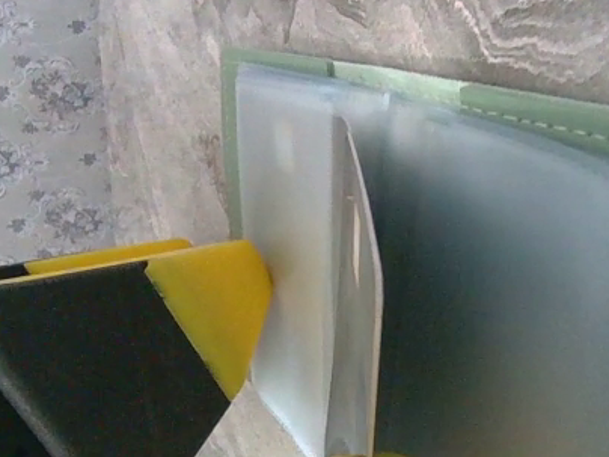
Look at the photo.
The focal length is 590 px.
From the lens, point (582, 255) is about 72 millimeters away.
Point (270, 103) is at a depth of 147 millimeters.
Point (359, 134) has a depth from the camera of 119 millimeters.
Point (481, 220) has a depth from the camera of 89 millimeters.
